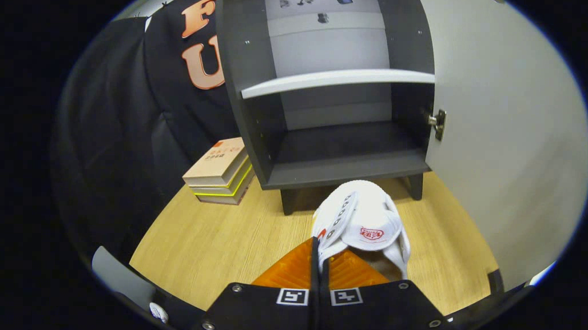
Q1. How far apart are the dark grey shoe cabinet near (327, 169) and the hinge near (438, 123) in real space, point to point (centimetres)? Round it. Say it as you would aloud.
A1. twenty-three centimetres

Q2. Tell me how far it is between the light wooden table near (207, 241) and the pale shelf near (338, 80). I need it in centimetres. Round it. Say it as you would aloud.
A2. fifty centimetres

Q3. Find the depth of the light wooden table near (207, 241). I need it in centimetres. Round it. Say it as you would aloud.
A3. forty-one centimetres

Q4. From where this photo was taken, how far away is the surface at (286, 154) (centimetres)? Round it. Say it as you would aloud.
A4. forty-five centimetres

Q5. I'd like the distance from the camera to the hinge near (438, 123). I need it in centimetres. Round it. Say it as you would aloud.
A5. twenty-four centimetres

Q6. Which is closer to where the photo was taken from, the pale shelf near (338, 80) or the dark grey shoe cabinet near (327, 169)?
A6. the pale shelf

